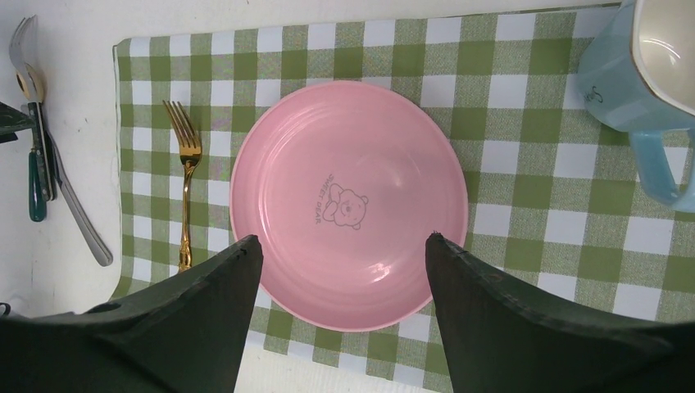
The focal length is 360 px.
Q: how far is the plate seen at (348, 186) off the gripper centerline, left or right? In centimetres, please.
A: 0.2 to the right
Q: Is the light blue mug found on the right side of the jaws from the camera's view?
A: yep
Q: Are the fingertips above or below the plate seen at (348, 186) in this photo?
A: below
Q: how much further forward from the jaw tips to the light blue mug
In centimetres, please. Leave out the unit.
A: 5.2
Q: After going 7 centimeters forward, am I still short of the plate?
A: yep
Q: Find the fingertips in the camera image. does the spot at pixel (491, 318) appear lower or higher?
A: lower
